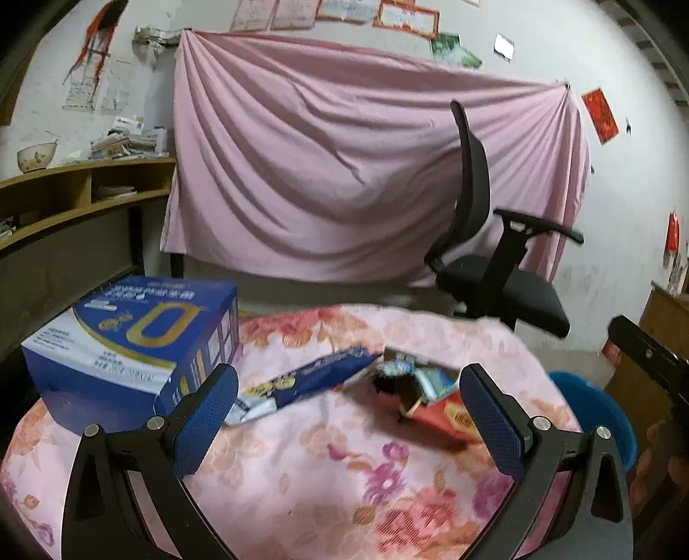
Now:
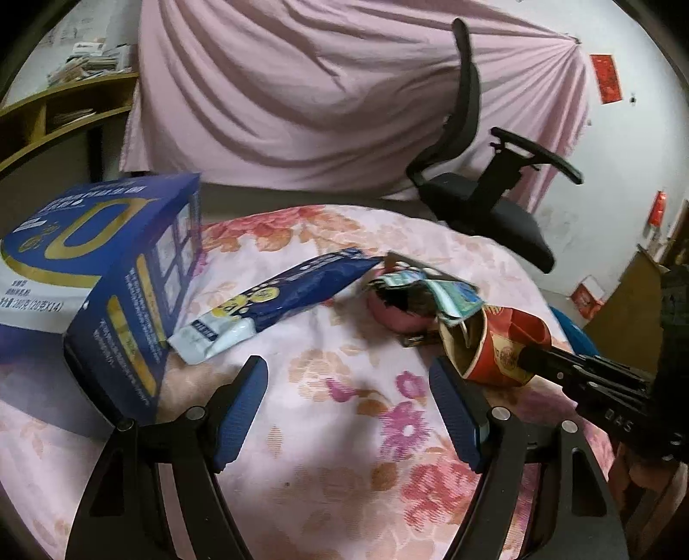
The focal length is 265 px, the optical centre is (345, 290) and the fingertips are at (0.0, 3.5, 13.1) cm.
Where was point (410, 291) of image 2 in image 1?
[396, 378]
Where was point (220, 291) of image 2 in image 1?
[252, 378]
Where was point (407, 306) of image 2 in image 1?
[396, 392]
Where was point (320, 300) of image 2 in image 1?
[327, 387]
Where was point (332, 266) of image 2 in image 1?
[339, 362]
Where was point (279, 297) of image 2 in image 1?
[295, 385]
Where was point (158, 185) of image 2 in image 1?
[205, 293]
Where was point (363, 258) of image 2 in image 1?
[365, 355]
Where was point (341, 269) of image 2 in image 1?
[346, 364]
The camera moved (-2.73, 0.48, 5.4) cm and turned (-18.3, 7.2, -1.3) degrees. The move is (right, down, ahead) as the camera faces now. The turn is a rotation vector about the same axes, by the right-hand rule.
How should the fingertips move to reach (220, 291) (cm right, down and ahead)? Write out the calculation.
Same point in image 1: (252, 378)
Lens distortion: small
Without the rotation = (252, 378) rotated by (18.3, -7.2, 1.3) degrees = (217, 290)
Parallax in x = 217 − 220 = -3 px, too small to triangulate
Depth by eye ≈ 16.5 cm
Right of the camera ≈ -8.4 cm
Down from the camera ≈ 0.0 cm
Offset = (right, down, depth) − fingertips = (-8.4, 0.0, 16.5) − (0.0, 3.5, 13.1) = (-8.4, -3.5, 3.4) cm
Between the fingers? no
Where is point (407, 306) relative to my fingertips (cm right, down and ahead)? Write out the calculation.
Same point in image 1: (396, 392)
Lens distortion: small
Without the rotation = (396, 392) rotated by (18.3, -7.2, 1.3) degrees = (358, 303)
Parallax in x = 358 − 407 = -49 px
Pixels from centre = 358 − 345 = 13 px
Depth = (focal length × move right − pixels from centre × move ahead) / parallax = (265 × (-2.73) − 13 × 5.4) / (-49) = (-723.45 − 70.2) / (-49) = -793.65 / (-49) = 16.2 cm
Right of the camera = (x − centre x) × depth / focal length = (407 − 345) × 16.2 / 265 = 3.8 cm
Down from the camera = (y − centre y) × depth / focal length = (306 − 290) × 16.2 / 265 = 1.0 cm
Offset = (right, down, depth) − fingertips = (3.8, 1.0, 16.2) − (0.0, 3.5, 13.1) = (3.8, -2.5, 3.1) cm
Between the fingers? no
